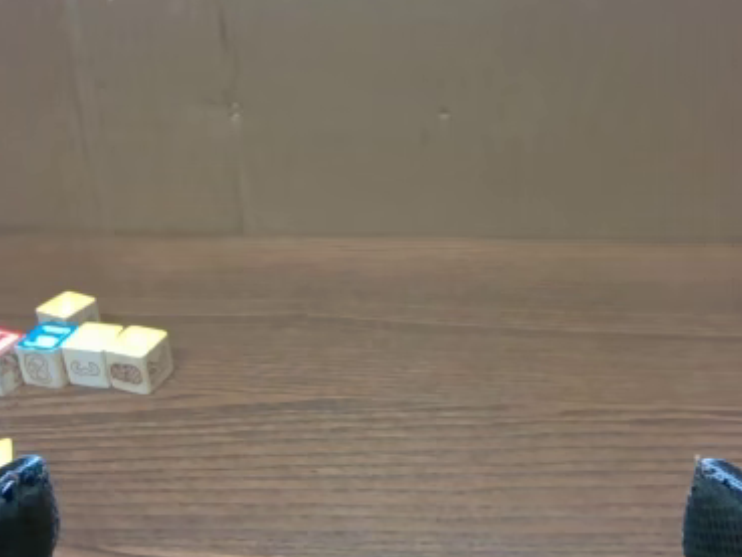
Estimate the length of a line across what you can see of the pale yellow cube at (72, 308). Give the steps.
Physical span ≈ 4.1 cm
Opposite edges: (37, 308), (97, 308)
Span in pixels = 97 − 37 = 60 px
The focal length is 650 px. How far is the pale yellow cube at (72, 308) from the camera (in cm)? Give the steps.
Distance = focal length × physical span / span in pixels = 650 × 4.1 / 60 = 44.4 cm
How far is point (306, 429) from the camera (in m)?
0.388
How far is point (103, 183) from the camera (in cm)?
64.2
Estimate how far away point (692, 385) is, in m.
0.417
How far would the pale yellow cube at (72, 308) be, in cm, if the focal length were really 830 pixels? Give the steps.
Distance = focal length × physical span / span in pixels = 830 × 4.1 / 60 = 56.7 cm
